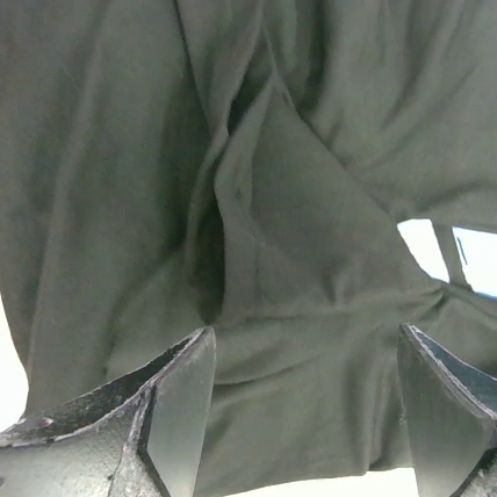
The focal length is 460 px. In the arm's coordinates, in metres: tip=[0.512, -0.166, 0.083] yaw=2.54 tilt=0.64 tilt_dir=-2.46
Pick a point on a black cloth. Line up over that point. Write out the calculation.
Black cloth: pixel (201, 163)
Where the gripper would land: (283, 296)
Offset right in the image ≈ -0.031 m
Offset up in the image ≈ 0.055 m
Image right, in the arm's axes = (cos(yaw), sin(yaw)) = (cos(2.54), sin(2.54)) = (-0.824, 0.566)
Image up, in the arm's axes = (-sin(yaw), cos(yaw)) = (-0.566, -0.824)
Move = offset right * image right + offset up * image up = -0.031 * (-0.824, 0.566) + 0.055 * (-0.566, -0.824) = (-0.006, -0.063) m
New position = tip + move = (0.512, -0.166) + (-0.006, -0.063) = (0.506, -0.229) m
Distance to move = sqrt((-0.006)^2 + (-0.063)^2) = 0.063 m
Lined up to begin with (within 0.02 m)? 0.063 >= 0.02, so no
